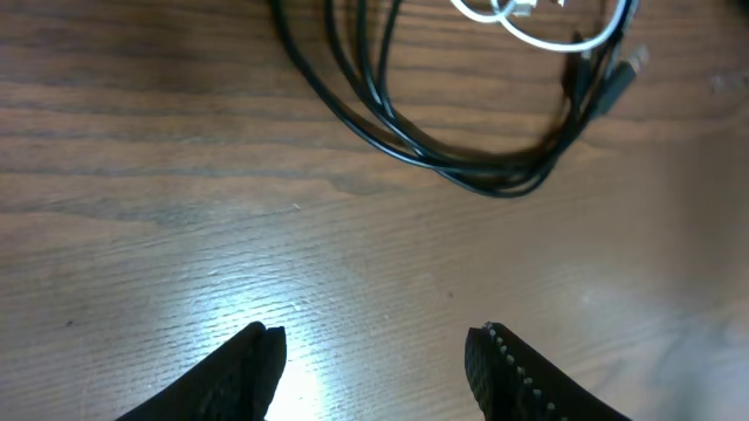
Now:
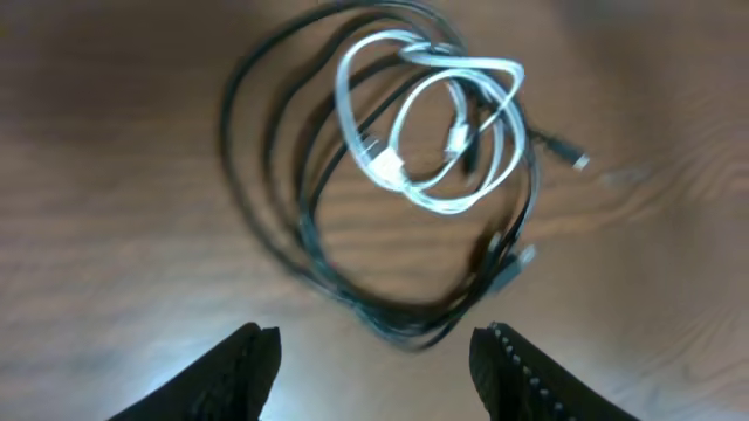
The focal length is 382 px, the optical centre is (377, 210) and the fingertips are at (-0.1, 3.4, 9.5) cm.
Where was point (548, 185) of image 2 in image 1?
[648, 81]
